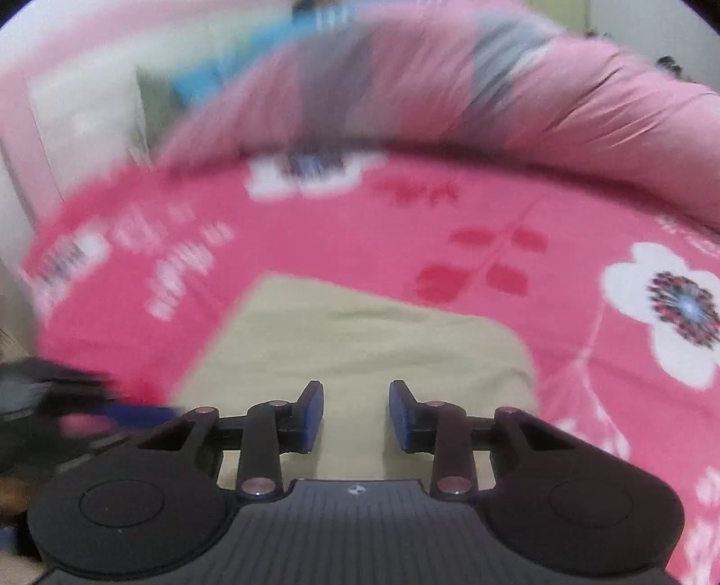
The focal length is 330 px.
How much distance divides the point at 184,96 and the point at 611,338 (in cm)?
92.5

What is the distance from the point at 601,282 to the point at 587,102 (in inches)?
10.53

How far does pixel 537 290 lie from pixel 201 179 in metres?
0.602

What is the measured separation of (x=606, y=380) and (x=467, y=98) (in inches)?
16.24

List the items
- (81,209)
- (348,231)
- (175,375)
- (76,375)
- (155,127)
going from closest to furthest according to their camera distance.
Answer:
(76,375)
(175,375)
(348,231)
(81,209)
(155,127)

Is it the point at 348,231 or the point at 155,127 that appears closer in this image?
the point at 348,231

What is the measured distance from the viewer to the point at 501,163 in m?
0.490

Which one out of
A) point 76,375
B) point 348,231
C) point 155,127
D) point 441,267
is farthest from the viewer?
point 155,127

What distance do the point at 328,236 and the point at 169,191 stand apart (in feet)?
1.324

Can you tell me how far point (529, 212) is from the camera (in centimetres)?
38.6

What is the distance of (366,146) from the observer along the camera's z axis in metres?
0.557

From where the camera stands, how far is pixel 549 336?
0.251 meters

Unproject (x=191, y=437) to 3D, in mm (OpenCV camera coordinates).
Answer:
(-41, 32, 71)

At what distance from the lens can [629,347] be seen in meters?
0.227

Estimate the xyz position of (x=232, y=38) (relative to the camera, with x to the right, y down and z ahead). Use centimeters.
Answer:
(-42.1, -90.9, 79.4)

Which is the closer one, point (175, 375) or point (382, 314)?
point (382, 314)

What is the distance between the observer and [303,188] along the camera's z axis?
482mm

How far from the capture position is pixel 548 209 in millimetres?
390

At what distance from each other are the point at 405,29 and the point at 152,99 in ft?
2.250

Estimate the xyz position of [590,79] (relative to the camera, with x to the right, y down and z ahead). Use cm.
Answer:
(32.5, -32.1, 29.8)

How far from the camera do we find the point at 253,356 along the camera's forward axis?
0.191 m

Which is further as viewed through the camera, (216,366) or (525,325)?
(525,325)

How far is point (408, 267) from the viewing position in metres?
0.330
